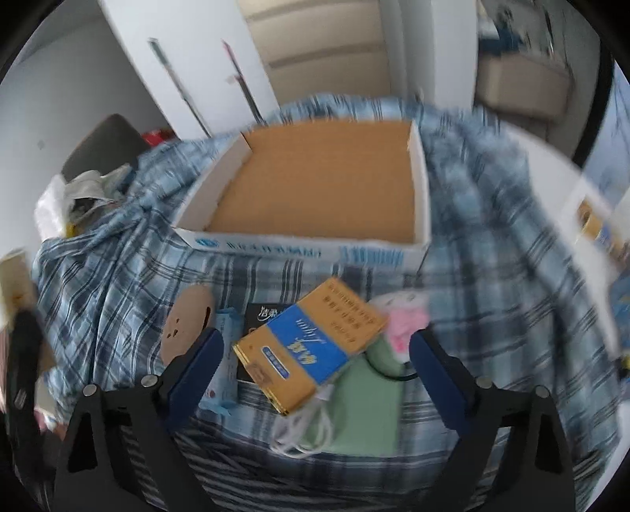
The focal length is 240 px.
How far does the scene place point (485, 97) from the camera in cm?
84.2

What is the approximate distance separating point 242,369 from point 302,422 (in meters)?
0.058

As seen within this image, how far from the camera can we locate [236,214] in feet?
0.865

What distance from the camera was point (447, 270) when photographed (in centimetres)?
18.3

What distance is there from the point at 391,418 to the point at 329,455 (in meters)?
0.053

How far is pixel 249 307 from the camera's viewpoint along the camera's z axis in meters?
0.184

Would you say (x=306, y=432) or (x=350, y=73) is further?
(x=350, y=73)

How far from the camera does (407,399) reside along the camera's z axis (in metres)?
0.141

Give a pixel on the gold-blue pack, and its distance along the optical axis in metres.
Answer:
(311, 341), 0.139 metres

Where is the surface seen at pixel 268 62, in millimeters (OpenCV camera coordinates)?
(-189, -829, 730)

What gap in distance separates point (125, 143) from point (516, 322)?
3.693 ft

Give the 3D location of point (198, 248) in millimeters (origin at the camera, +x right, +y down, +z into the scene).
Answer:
(-123, -15, 236)

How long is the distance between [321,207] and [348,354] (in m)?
0.154

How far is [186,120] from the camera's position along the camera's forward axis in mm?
1354

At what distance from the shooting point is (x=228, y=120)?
4.645ft

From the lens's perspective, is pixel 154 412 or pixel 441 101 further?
pixel 441 101

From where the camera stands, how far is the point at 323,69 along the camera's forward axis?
0.765m

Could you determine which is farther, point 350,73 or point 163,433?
point 350,73
